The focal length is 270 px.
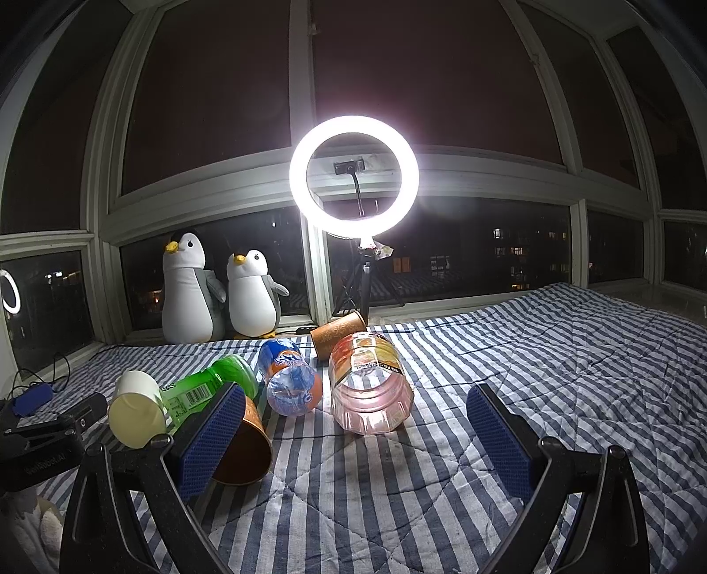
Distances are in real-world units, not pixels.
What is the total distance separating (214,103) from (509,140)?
0.884 metres

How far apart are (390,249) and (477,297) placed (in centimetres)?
29.6

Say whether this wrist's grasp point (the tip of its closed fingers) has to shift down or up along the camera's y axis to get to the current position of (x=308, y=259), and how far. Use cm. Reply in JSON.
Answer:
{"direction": "up", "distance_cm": 15.3}

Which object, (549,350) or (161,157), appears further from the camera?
(161,157)

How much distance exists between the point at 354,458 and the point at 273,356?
0.164 m

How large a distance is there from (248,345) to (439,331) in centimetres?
38.1

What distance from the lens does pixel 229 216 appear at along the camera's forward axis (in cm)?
63.4

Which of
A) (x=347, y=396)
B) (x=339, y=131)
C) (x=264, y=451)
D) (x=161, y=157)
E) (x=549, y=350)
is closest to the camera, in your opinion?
(x=264, y=451)

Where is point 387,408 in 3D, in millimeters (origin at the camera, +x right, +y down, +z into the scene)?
(33, 104, 266)

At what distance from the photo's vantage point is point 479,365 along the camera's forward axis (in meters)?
0.357

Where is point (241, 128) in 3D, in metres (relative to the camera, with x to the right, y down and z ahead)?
(-0.302, -0.475, 0.566)

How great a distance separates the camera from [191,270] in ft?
1.819

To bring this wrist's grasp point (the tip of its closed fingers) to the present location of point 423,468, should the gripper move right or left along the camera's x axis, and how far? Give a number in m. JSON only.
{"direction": "right", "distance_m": 0.057}

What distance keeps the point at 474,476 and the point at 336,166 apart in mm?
617

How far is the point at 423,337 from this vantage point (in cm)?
49.9

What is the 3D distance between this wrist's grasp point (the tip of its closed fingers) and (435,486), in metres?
0.131

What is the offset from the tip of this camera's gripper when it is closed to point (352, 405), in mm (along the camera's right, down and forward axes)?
(-3, 62, 132)

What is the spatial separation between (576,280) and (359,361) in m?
0.929

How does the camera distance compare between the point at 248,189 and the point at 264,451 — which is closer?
the point at 264,451

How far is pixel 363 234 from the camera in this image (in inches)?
21.96

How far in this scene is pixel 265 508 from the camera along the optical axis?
16.1cm

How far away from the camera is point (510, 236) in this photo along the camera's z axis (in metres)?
0.710

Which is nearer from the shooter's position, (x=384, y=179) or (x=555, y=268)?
(x=384, y=179)

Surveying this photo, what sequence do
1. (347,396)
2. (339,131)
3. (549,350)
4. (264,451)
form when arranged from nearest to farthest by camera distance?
(264,451) → (347,396) → (549,350) → (339,131)

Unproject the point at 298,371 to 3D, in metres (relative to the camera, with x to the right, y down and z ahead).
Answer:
(-0.062, 0.072, 0.292)

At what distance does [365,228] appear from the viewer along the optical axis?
0.549 metres

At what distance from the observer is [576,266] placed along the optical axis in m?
0.719
